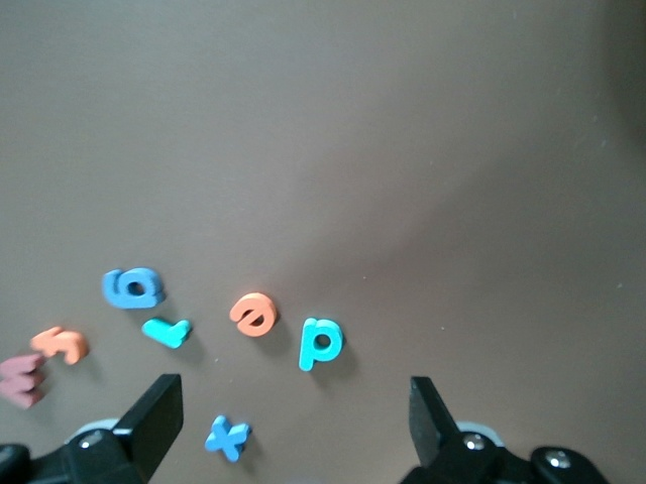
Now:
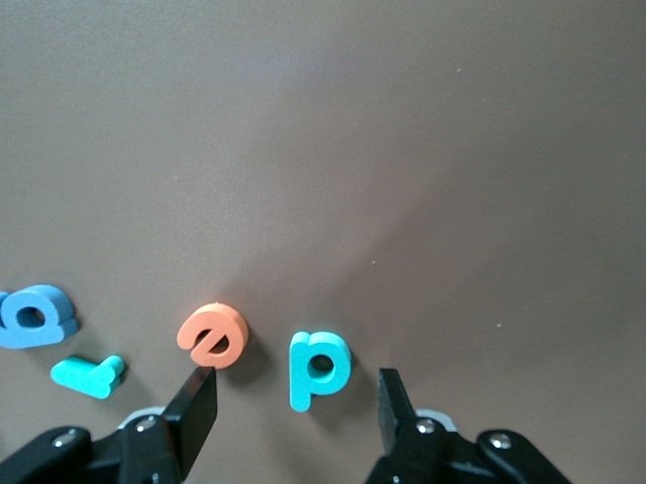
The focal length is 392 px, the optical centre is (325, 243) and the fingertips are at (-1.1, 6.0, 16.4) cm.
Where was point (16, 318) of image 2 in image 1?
[126, 288]
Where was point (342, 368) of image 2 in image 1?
[336, 345]
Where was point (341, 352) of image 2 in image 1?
[336, 334]
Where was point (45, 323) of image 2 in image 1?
[145, 293]
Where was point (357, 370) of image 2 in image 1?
[347, 347]
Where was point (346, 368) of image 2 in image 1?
[339, 345]
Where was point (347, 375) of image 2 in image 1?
[339, 349]
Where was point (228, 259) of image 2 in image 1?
[269, 265]
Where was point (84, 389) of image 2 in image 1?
[162, 341]
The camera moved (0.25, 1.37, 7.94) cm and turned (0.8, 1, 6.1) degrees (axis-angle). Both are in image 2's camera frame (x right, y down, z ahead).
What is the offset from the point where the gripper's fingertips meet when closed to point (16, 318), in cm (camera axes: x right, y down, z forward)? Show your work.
Match in image 1: (126, 288)
Lens distortion: small
Corrected for the turn = (126, 288) rotated by (-0.8, -1, -6.1) degrees = (123, 315)
Shift in x = 123 - 16 = 107 px
Pixels from centre = 123 - 325 = -202 px
Depth = (focal length * move right - pixels from centre * move ahead) / shift = (392 * 0.25 - (-202) * 7.94) / 107 = (98 - (-1603.88)) / 107 = 1701.88 / 107 = 15.9 cm
Right of the camera: about -12.7 cm
Down from the camera: about 3.1 cm
Offset = (right, down, depth) - fingertips = (-12.7, 3.1, 15.9) - (-1.1, 6.0, 16.4) = (-11.6, -2.9, -0.5) cm
Between the fingers? no
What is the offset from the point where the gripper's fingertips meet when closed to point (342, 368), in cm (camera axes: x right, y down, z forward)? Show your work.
Match in image 1: (336, 345)
Lens distortion: small
Corrected for the turn = (336, 345) rotated by (-0.8, -1, -6.1) degrees = (340, 349)
Shift in y = 349 - 368 = -19 px
Pixels from centre = 349 - 243 = 106 px
Depth = (focal length * move down - pixels from centre * move ahead) / shift = (392 * 1.37 - 106 * 7.94) / (-19) = (537.04 - 841.64) / (-19) = -304.6 / (-19) = 16.0 cm
Right of the camera = (x - centre x) * depth / focal length = (342 - 325) * 16.0 / 392 = 0.7 cm
Down from the camera = (y - centre y) * depth / focal length = (368 - 243) * 16.0 / 392 = 5.1 cm
Offset = (right, down, depth) - fingertips = (0.7, 5.1, 16.0) - (-1.1, 6.0, 16.4) = (1.8, -0.9, -0.4) cm
Between the fingers? yes
